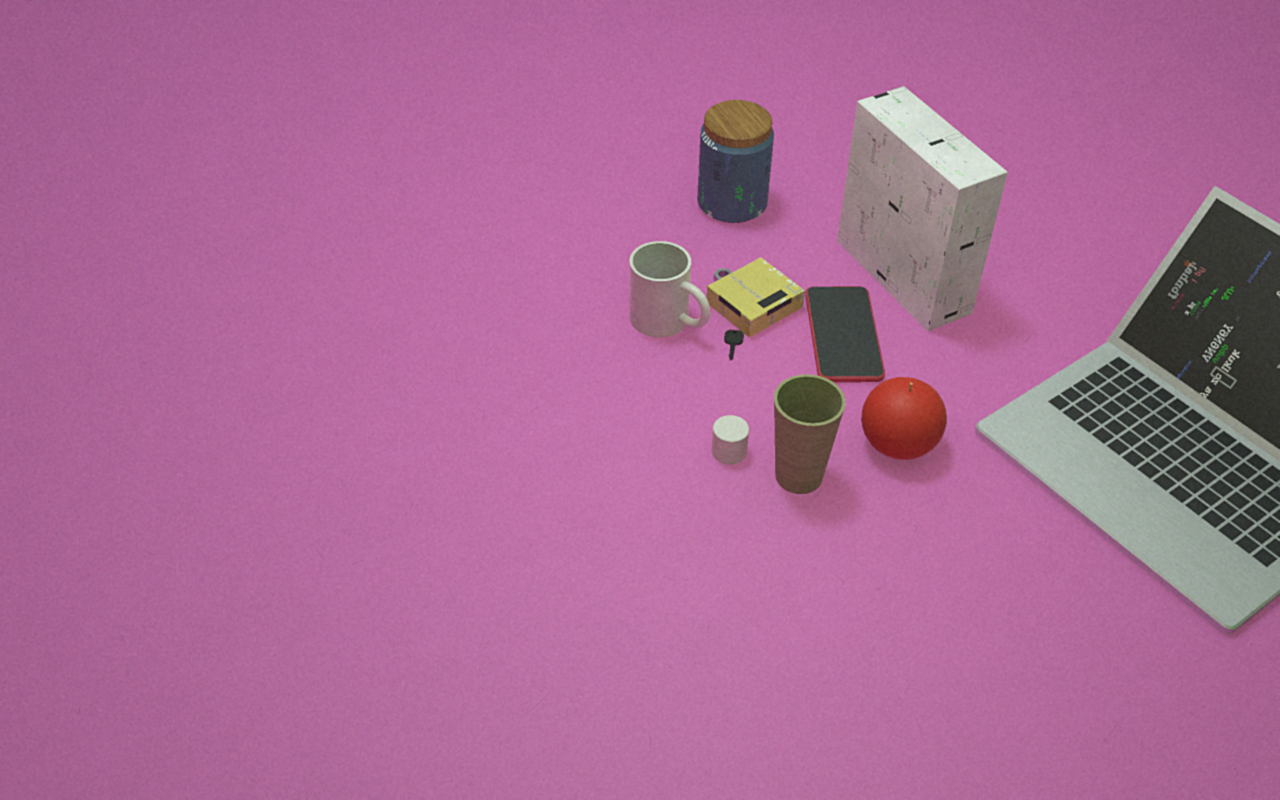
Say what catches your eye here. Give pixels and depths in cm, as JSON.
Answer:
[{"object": "phone", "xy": [844, 334], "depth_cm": 147.4}, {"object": "cylinder", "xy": [730, 439], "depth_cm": 133.0}]

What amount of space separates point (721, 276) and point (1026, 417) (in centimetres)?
37.6

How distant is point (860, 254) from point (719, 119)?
0.222 metres

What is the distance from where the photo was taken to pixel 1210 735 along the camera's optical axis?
3.765ft

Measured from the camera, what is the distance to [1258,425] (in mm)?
1360

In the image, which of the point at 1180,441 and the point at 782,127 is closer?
the point at 1180,441

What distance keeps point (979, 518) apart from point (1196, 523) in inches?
7.93

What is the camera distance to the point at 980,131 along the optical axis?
1.753 m

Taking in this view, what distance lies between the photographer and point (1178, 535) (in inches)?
50.43

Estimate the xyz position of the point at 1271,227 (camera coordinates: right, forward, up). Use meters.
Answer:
(0.628, 1.359, 0.172)

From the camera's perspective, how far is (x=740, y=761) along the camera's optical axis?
1.127 meters

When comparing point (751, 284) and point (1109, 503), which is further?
point (751, 284)

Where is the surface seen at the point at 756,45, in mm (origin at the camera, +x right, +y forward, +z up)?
(161, 1890, 490)

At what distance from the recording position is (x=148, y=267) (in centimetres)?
155.3

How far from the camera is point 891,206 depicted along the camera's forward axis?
1468mm

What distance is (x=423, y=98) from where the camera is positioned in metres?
1.793

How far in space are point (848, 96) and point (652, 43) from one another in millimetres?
287
